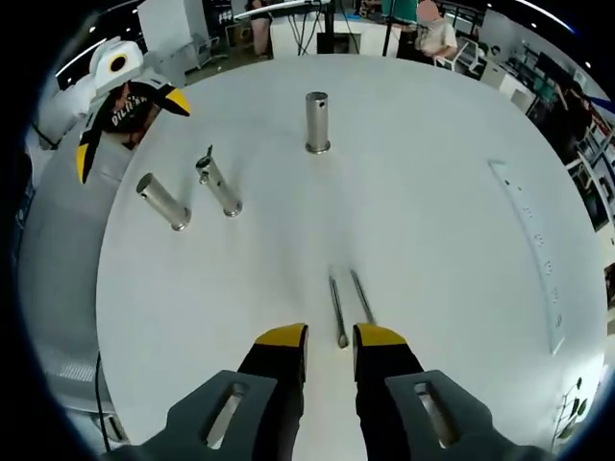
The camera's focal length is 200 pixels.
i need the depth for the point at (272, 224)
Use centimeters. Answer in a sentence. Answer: Relative to the camera, the point at (272, 224) sits at a depth of 16.7 cm.
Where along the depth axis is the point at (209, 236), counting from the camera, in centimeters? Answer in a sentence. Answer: In camera coordinates, the point at (209, 236) has a depth of 16.3 cm.
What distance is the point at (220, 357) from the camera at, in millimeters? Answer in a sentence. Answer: Seen from the camera, the point at (220, 357) lies at a depth of 121 mm.
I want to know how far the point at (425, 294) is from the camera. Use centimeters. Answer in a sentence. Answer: The distance between the lens and the point at (425, 294) is 14.0 cm.
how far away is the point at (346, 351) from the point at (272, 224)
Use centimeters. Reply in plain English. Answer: Straight-line distance, the point at (272, 224) to the point at (346, 351): 11.4 cm.
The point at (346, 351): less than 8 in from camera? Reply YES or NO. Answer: YES
